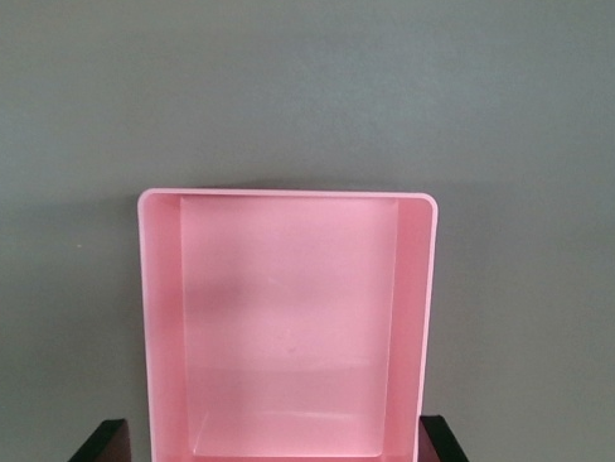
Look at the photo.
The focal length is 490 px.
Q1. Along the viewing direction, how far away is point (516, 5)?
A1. From where the picture was taken, point (516, 5) is about 45.9cm away.

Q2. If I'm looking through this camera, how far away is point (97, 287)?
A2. Relative to the camera, point (97, 287) sits at a depth of 50.0cm.

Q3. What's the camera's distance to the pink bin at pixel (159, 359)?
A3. Measured from the camera, the pink bin at pixel (159, 359) is 44.1cm away.

